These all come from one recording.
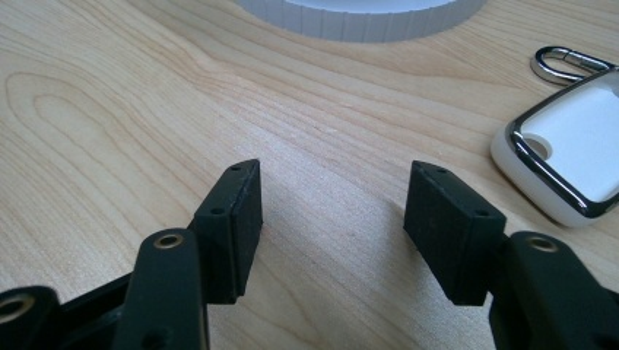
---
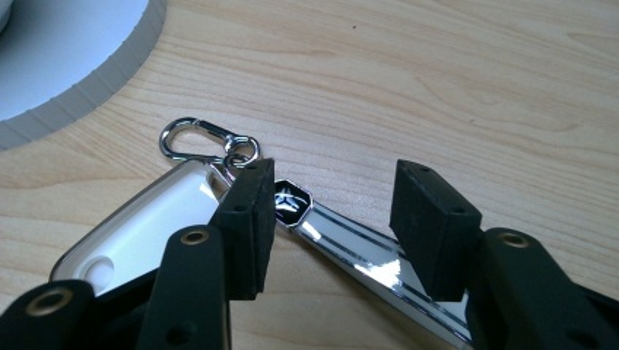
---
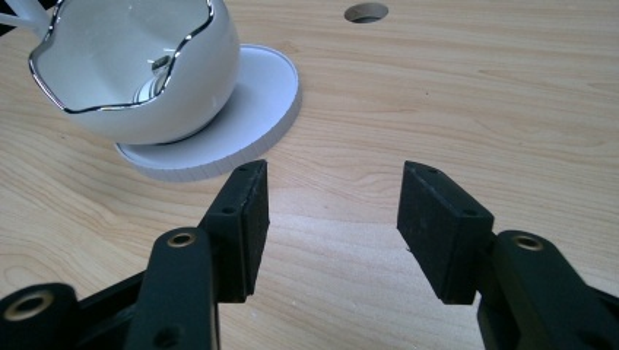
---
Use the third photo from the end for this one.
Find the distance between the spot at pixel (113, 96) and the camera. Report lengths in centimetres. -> roughly 13.6 centimeters
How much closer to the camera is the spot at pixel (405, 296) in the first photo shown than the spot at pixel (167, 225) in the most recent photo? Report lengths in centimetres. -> 12.1 centimeters
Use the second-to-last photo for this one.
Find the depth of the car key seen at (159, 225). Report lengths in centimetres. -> roughly 11.5 centimeters
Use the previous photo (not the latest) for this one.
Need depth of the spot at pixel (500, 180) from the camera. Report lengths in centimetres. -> roughly 13.7 centimeters
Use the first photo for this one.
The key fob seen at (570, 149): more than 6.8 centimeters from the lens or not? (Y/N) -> Y
